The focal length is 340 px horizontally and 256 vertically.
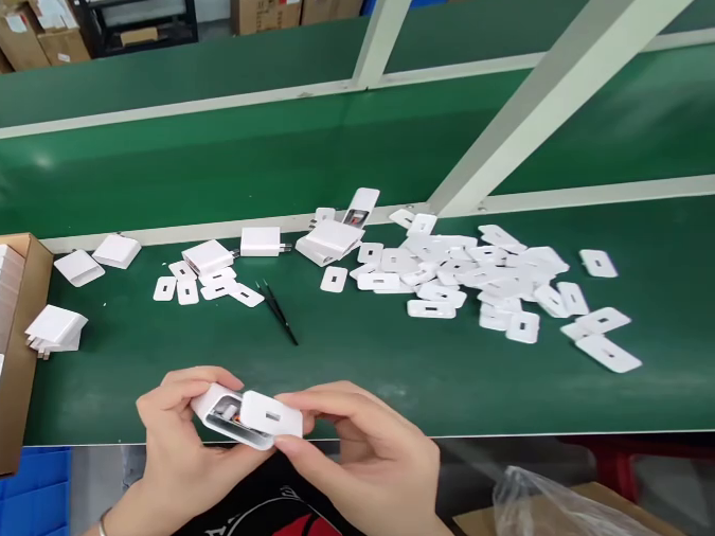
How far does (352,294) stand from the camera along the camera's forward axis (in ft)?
1.521

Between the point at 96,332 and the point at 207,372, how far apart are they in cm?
25.1

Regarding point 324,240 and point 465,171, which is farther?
point 465,171

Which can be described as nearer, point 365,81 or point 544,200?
point 544,200

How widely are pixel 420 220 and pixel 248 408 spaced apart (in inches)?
17.63

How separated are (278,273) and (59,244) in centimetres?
34.5

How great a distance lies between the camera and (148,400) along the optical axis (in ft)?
0.524

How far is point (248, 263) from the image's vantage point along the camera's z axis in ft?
1.492

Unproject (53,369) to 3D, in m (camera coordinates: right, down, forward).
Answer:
(-0.338, 0.154, 0.285)

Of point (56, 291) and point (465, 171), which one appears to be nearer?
point (56, 291)

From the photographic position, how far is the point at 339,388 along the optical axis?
217mm

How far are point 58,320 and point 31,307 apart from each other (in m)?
0.065

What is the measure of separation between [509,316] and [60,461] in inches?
45.45

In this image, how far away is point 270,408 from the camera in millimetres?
188

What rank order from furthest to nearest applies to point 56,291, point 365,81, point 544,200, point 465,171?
point 365,81
point 544,200
point 465,171
point 56,291

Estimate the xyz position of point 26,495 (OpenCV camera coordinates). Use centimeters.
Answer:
(-71.9, 72.0, 47.5)

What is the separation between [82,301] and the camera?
355 millimetres

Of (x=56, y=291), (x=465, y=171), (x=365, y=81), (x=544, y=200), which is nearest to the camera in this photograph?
(x=56, y=291)

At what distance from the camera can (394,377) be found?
15.89 inches

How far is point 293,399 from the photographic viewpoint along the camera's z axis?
0.199 meters

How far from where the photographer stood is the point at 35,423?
0.241 meters

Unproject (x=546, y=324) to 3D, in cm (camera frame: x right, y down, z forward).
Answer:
(19.1, 8.8, 49.9)

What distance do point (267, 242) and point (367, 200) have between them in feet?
0.465
